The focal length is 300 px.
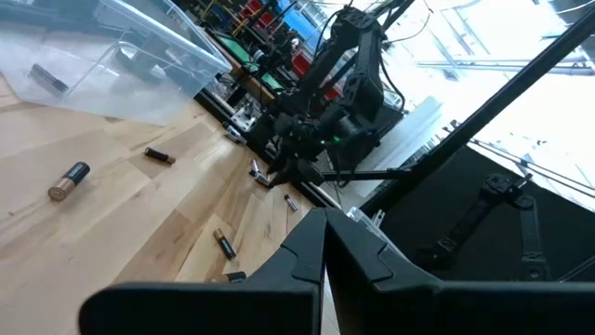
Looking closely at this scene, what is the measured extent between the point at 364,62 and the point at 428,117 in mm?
4529

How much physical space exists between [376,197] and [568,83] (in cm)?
412.4

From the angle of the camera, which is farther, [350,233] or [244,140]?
[244,140]

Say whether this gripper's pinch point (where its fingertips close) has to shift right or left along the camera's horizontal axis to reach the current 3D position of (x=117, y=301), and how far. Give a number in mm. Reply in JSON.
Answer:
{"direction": "left", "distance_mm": 31}

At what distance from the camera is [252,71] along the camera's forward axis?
77.49 inches

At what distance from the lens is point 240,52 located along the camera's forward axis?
219.7cm

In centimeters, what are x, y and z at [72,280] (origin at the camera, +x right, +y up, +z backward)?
(-17.3, -8.4, -22.6)

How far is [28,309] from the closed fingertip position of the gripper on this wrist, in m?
0.216

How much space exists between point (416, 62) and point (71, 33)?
567.2cm

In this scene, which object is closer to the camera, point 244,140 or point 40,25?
point 40,25

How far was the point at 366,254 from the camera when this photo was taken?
0.070 metres

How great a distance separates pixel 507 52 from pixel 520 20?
0.693 metres

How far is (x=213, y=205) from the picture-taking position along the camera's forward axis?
17.74 inches

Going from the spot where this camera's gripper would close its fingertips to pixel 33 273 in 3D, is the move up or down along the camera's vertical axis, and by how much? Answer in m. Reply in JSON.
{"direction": "down", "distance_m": 0.054}

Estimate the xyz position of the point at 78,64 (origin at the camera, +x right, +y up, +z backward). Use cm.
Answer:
(-23.5, 11.2, -31.7)

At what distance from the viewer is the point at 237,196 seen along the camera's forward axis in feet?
1.744

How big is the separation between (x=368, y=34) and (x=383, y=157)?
429.9 centimetres

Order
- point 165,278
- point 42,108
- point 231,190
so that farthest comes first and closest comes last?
point 231,190
point 42,108
point 165,278

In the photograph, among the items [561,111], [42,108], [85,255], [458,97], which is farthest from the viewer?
[458,97]

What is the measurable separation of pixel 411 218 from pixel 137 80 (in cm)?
108.6

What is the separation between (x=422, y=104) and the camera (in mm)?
4720

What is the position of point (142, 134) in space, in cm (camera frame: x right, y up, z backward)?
(-23.5, 5.3, -44.8)

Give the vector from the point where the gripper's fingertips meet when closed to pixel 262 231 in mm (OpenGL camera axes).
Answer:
(-72, -84, -396)

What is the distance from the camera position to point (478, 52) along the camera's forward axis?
182.23 inches

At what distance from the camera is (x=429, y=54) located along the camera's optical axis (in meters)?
5.100

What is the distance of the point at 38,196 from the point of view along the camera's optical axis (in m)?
0.255
